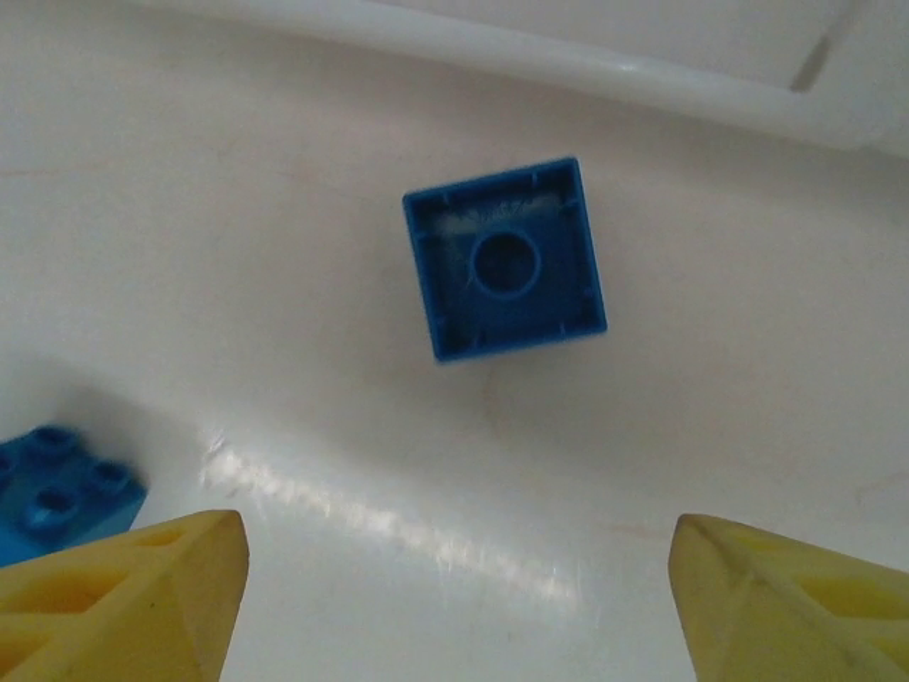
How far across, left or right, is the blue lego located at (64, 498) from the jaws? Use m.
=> 0.084 metres left
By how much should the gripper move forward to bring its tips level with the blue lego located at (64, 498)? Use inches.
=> 0.8 inches
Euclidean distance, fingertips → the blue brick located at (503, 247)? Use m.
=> 0.052 metres
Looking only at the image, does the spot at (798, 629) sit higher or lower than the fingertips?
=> lower
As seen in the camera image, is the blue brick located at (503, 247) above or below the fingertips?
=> above
